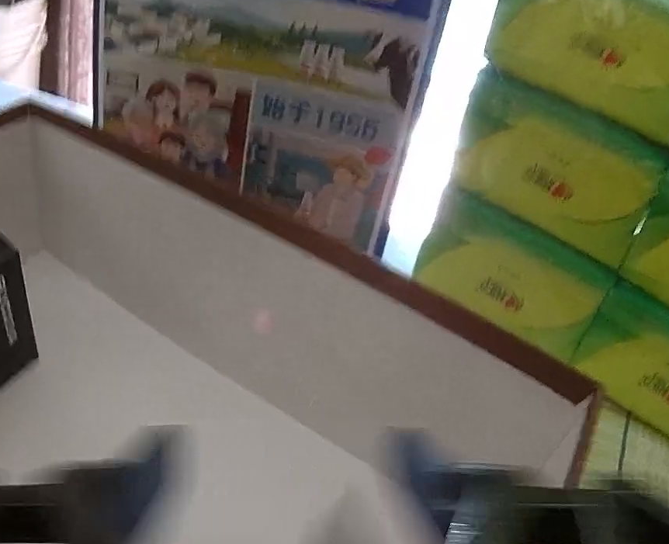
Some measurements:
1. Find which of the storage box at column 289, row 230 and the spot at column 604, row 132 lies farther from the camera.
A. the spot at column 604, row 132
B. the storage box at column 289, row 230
A
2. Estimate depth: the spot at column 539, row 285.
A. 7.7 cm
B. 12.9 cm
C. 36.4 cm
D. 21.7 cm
C
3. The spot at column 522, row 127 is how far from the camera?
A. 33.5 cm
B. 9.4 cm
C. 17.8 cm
A
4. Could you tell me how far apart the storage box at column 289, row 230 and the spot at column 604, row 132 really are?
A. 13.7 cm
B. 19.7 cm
B
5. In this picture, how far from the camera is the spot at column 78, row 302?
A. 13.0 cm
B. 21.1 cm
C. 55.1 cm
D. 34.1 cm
D
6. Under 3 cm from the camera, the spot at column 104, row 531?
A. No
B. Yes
A
